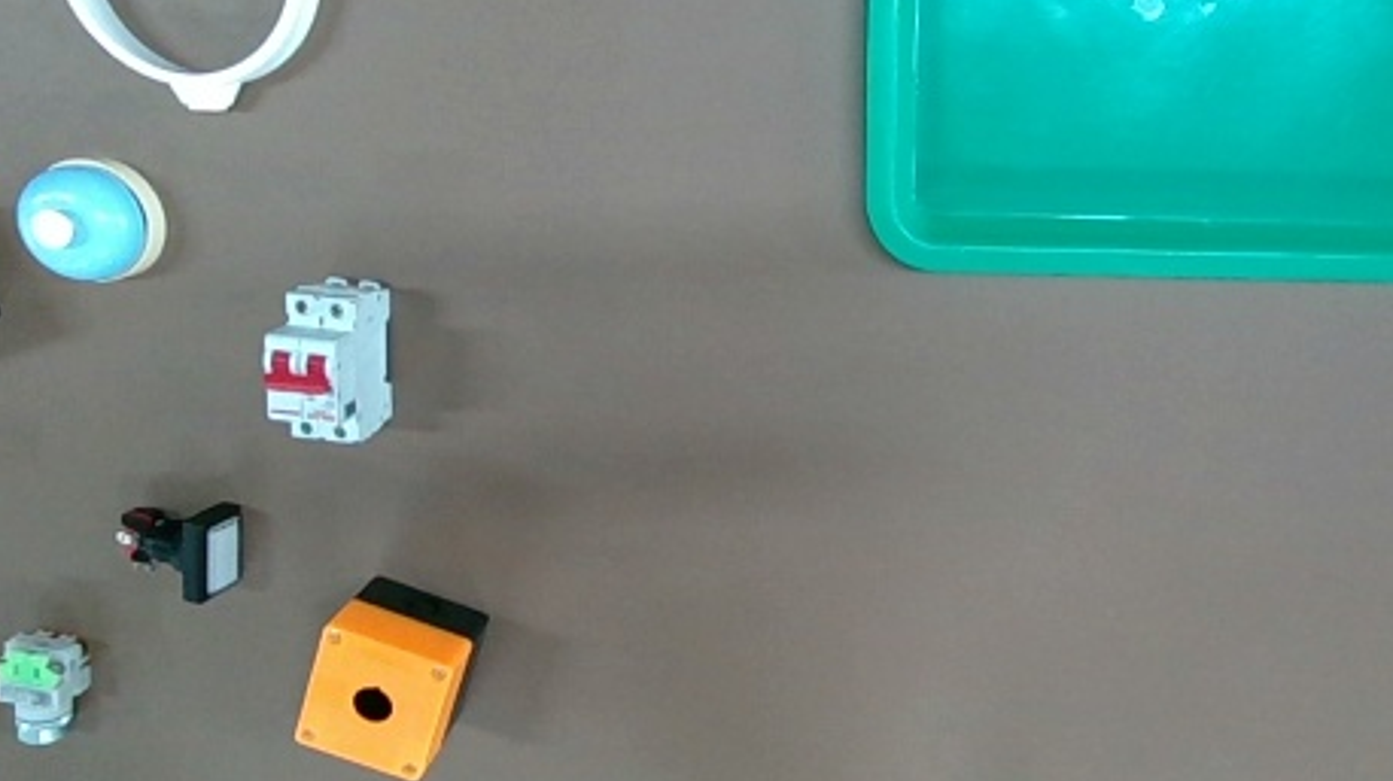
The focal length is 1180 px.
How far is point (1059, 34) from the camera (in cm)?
58.0
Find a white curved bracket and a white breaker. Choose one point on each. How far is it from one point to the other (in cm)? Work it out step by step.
White curved bracket: at (202, 89), depth ≈ 58.5 cm
White breaker: at (330, 390), depth ≈ 57.7 cm
Gap across the image ≈ 16.6 cm
Depth gap = 58.5 − 57.7 = 0.8 cm
Total distance = √(gap across the image² + depth gap²) = √(16.6² + 0.8²) = 16.6 cm
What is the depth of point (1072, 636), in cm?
67.7
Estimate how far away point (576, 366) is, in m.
0.638
